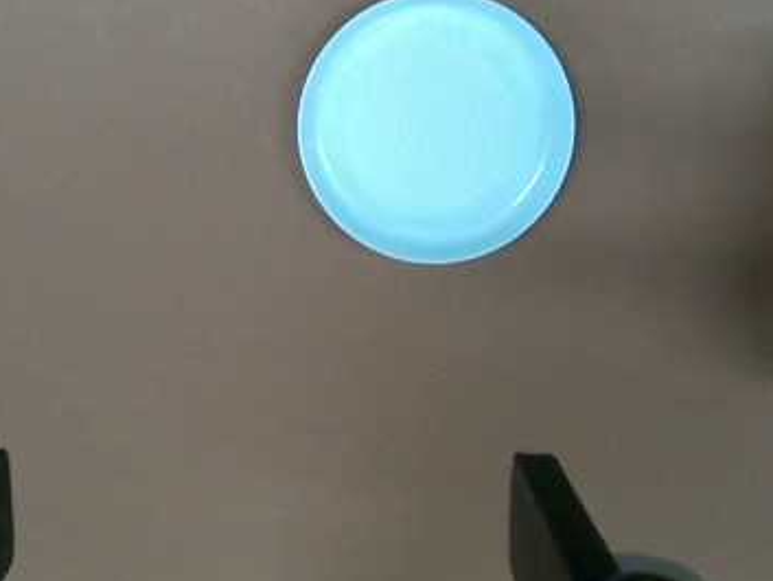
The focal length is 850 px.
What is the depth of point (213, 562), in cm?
67.1
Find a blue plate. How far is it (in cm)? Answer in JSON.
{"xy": [434, 117], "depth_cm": 58.9}
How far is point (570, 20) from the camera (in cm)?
57.5
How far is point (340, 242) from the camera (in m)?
0.617
